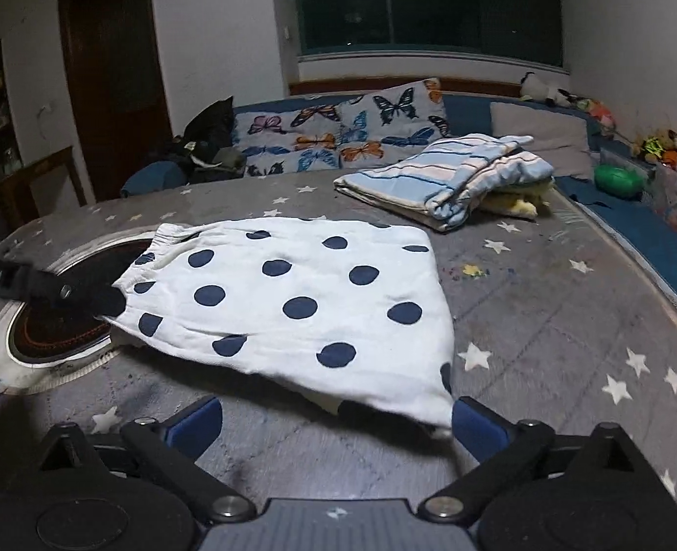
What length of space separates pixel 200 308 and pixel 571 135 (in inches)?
84.09

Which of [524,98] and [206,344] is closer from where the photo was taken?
[206,344]

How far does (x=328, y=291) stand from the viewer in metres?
0.235

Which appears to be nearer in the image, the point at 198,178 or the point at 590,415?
the point at 590,415

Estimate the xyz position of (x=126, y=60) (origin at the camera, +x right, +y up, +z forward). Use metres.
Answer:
(-1.548, 1.642, 1.992)

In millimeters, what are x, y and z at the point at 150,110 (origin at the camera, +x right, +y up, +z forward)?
(-1343, 1226, 2168)

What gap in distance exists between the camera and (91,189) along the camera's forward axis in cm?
239.5

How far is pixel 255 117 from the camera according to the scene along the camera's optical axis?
6.113ft

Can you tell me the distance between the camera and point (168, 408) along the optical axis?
0.195 m

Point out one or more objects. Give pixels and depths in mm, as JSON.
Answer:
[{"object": "garment", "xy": [288, 296], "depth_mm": 232}, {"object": "folded striped cloth", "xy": [450, 178], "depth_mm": 368}]

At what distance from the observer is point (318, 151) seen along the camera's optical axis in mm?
1787

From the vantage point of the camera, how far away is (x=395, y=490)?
0.471 ft

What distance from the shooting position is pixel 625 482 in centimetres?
4.5

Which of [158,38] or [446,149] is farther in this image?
[158,38]

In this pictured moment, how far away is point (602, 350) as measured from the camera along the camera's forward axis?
0.656 ft

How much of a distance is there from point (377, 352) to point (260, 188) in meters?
0.426

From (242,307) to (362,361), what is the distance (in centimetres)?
9.1

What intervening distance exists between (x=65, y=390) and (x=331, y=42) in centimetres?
283.6
